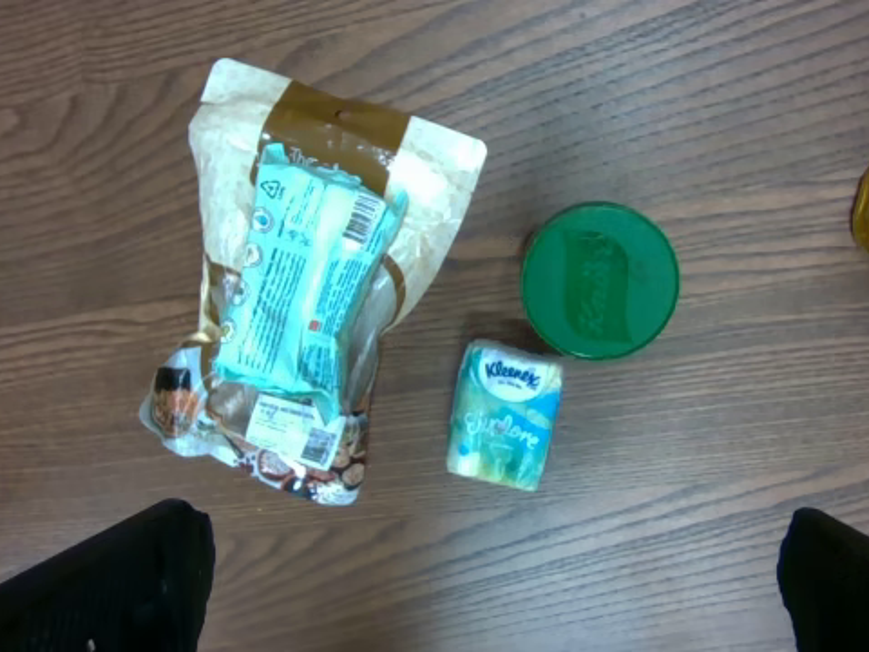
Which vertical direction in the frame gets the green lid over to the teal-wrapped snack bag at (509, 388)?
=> Down
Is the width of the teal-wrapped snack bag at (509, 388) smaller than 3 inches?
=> Yes
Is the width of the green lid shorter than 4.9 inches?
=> Yes
